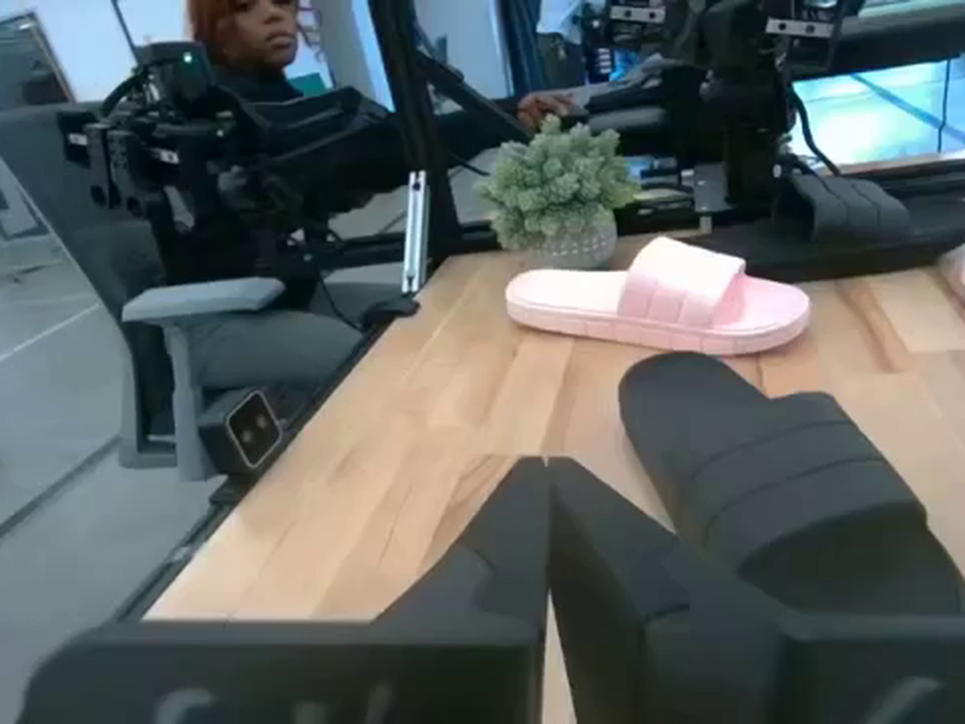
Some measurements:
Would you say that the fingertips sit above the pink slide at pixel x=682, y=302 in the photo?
No.

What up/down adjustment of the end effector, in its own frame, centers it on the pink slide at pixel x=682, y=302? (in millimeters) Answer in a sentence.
The up/down offset of the pink slide at pixel x=682, y=302 from the tool axis, in the tool frame, is 70 millimeters down.

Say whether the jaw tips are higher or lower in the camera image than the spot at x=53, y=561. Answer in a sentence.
The jaw tips are higher in the camera image.

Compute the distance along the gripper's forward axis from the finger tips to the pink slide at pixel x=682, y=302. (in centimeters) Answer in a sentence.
Along the tool axis, the pink slide at pixel x=682, y=302 sits beyond the tool tip by 36.9 centimeters.

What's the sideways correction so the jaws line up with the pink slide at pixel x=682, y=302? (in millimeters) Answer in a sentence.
The TCP must translate sideways to align with the pink slide at pixel x=682, y=302, by 129 millimeters to the right.

